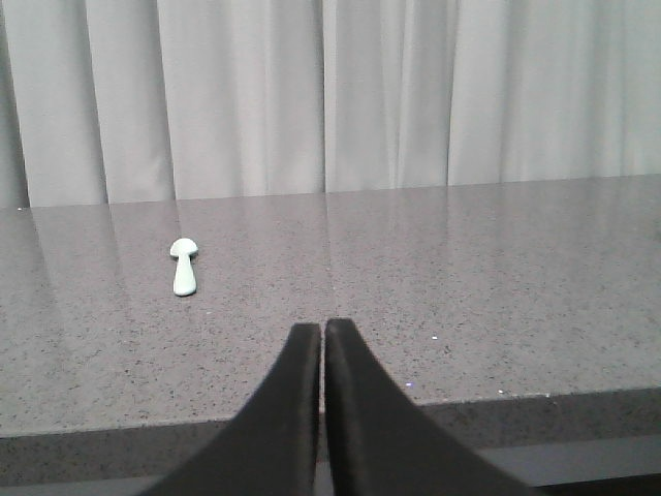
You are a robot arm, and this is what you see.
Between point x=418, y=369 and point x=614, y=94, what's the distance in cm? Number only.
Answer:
82.0
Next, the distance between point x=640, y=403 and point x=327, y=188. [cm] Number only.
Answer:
66.1
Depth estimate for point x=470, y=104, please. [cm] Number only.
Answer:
91.6
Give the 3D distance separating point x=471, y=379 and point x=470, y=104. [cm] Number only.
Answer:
66.6
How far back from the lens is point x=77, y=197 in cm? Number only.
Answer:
92.8
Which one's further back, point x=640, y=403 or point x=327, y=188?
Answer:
point x=327, y=188
